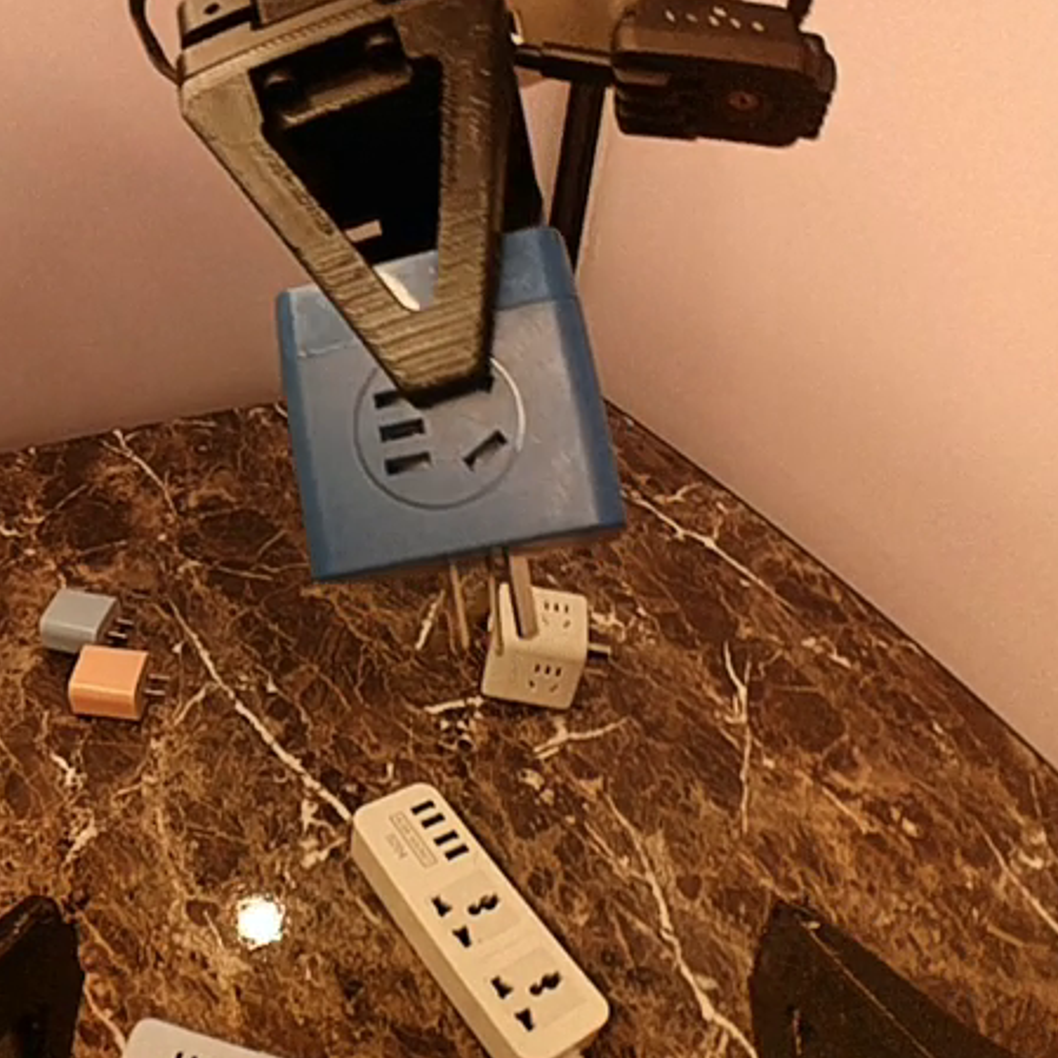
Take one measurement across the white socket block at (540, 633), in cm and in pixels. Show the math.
Real size ≈ 7.0 cm
Edge pixels: (530, 702), (547, 590)
Apparent size = √((547 - 530)² + (702 - 590)²) = 113 px
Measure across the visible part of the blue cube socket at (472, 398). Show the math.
Real size ≈ 5.7 cm
Edge pixels: (290, 430), (594, 377)
Apparent size = √((594 - 290)² + (430 - 377)²) = 309 px
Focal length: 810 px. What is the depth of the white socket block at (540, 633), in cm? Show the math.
Distance from the camera = focal length · real size / apparent size = 810 · 7.0 / 113 = 50.2 cm
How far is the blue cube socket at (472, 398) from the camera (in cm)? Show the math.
Distance from the camera = focal length · real size / apparent size = 810 · 5.7 / 309 = 14.9 cm
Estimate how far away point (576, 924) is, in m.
0.38
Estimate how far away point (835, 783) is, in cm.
46.3
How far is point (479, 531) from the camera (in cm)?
14.1
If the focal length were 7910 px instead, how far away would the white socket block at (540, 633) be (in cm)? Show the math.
Distance from the camera = focal length · real size / apparent size = 7910 · 7.0 / 113 = 490.0 cm
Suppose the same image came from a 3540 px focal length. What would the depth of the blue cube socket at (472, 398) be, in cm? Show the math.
Distance from the camera = focal length · real size / apparent size = 3540 · 5.7 / 309 = 65.3 cm
